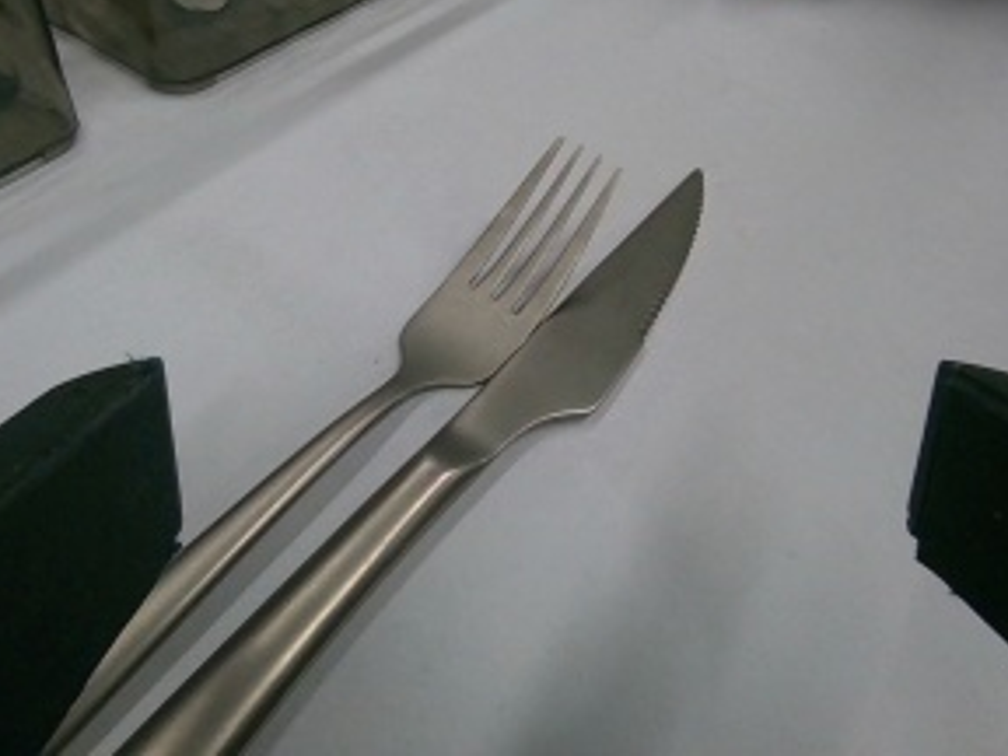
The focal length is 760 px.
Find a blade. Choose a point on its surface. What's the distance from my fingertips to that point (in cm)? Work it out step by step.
Where the fingertips would meet: at (545, 378), depth ≈ 11.2 cm
Blade: at (554, 379), depth ≈ 15.8 cm
Forward = object depth − fingertip depth = 15.8 − 11.2 = 4.6 cm
Right of the fingertips ≈ 0.6 cm
Down from the fingertips ≈ 0.3 cm
Total distance = √(forward² + right² + down²) = √(4.6² + 0.6² + 0.3²) = 4.6 cm
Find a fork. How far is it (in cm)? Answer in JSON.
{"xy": [488, 306], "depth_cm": 17.2}
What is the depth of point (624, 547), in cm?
13.8
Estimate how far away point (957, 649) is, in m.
0.134
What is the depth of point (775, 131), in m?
0.235
